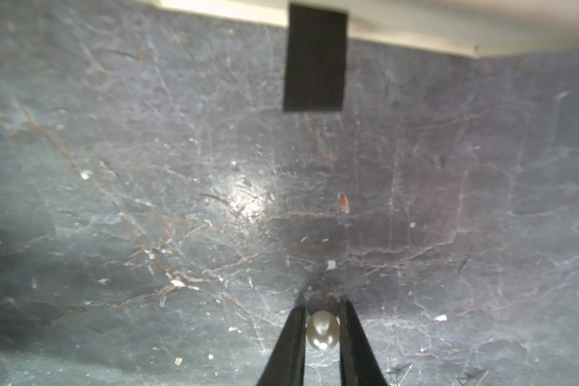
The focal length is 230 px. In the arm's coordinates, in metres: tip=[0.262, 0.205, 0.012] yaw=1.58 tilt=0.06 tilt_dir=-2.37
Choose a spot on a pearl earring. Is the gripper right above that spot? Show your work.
Pearl earring: pixel (323, 330)
Where the gripper would land: (320, 326)
Offset right in the image ≈ 0.001 m
Offset up in the image ≈ 0.001 m
Image right, in the arm's axes = (cos(yaw), sin(yaw)) = (cos(1.58), sin(1.58)) = (-0.009, 1.000)
Image up, in the arm's axes = (-sin(yaw), cos(yaw)) = (-1.000, -0.009)
Move = offset right · image right + offset up · image up = 0.001 · (-0.009, 1.000) + 0.001 · (-1.000, -0.009) = (-0.001, 0.001) m
Target = tip + move = (0.262, 0.205) + (-0.001, 0.001) = (0.261, 0.206) m
Length of the move = √((-0.001)² + 0.001²) = 0.001 m
Lined up (within 0.02 m)? 0.001 < 0.02, so yes
